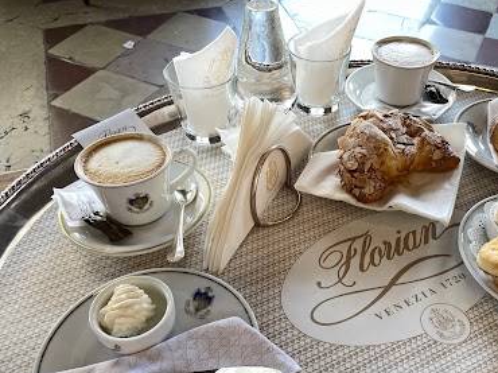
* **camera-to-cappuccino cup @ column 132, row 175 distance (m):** 0.84
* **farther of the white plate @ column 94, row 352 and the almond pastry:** almond pastry
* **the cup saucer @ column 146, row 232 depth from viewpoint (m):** 0.86
